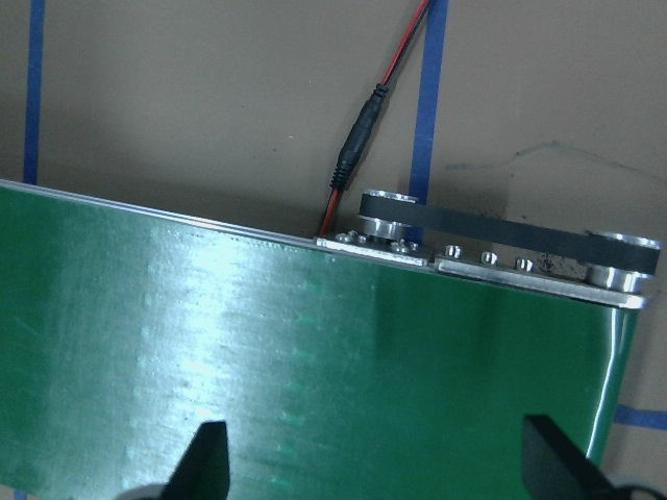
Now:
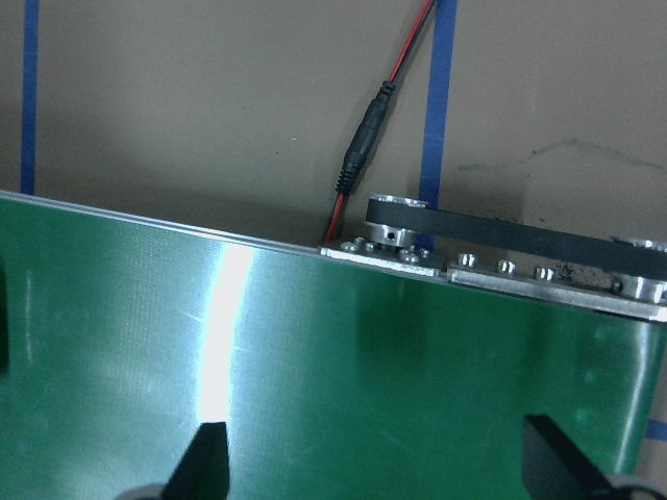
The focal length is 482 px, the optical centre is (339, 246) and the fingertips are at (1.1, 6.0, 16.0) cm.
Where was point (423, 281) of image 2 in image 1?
[412, 271]
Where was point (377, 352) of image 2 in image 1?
[369, 339]
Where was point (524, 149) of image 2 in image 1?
[508, 150]
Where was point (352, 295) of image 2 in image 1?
[346, 284]
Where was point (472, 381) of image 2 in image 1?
[458, 367]
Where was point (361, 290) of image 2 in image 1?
[354, 279]
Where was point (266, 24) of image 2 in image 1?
[265, 26]
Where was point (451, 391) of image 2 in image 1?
[439, 376]
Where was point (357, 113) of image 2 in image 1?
[352, 113]
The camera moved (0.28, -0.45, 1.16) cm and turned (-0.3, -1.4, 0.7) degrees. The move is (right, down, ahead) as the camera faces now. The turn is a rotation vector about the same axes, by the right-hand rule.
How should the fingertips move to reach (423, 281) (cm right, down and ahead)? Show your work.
In image 1: (412, 271)
Lens distortion: small
Without the rotation = (412, 271) rotated by (0.3, 1.4, -0.7) degrees = (424, 268)
Parallax in y = 268 − 281 = -13 px
Pixels from centre = 268 − 246 = 22 px
Depth = (focal length × move down − pixels from centre × move ahead) ÷ parallax = (482 × (-0.45) − 22 × 1.16) ÷ (-13) = (-216.9 − 25.52) ÷ (-13) = -242.42 ÷ (-13) = 18.6 cm
Right of the camera = (x − centre x) × depth ÷ focal length = (423 − 339) × 18.6 ÷ 482 = 3.2 cm
Down from the camera = (y − centre y) × depth ÷ focal length = (281 − 246) × 18.6 ÷ 482 = 1.4 cm
From the fingertips = (right, down, depth) − fingertips = (3.2, 1.4, 18.6) − (1.1, 6.0, 16.0) = (2.1, -4.6, 2.6) cm
If I closed now, would that point be between the fingertips? no
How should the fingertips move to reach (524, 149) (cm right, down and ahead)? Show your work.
In image 1: (508, 150)
Lens distortion: small
Without the rotation = (508, 150) rotated by (0.3, 1.4, -0.7) degrees = (520, 144)
Parallax in y = 144 − 149 = -5 px, too small to triangulate
Depth ≈ 23.5 cm
Right of the camera = (x − centre x) × depth ÷ focal length = (524 − 339) × 23.5 ÷ 482 = 9.0 cm
Down from the camera = (y − centre y) × depth ÷ focal length = (149 − 246) × 23.5 ÷ 482 = -4.7 cm
From the fingertips = (right, down, depth) − fingertips = (9.0, -4.7, 23.5) − (1.1, 6.0, 16.0) = (7.9, -10.7, 7.5) cm
If I closed now, would that point be between the fingertips? no
